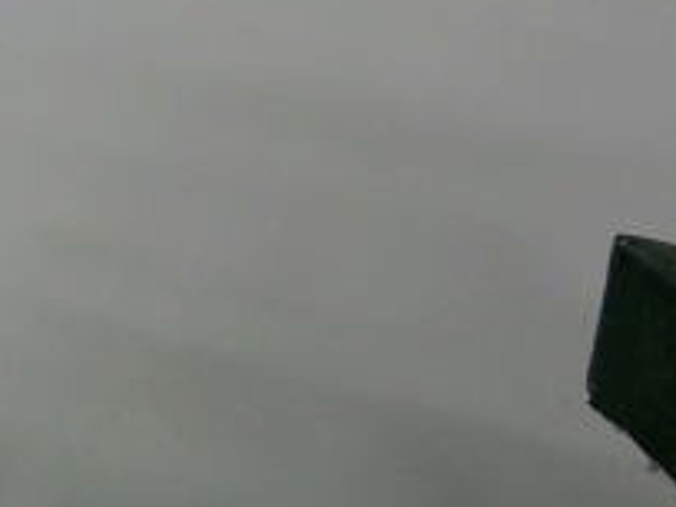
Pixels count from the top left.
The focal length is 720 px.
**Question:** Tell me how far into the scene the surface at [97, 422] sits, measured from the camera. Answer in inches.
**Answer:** 5 in

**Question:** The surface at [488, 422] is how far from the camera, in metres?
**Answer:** 0.13 m

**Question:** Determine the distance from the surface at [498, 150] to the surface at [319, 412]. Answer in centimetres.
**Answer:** 7 cm

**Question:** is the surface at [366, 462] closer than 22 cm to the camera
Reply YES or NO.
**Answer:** YES

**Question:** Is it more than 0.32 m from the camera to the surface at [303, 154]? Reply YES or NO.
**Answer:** NO

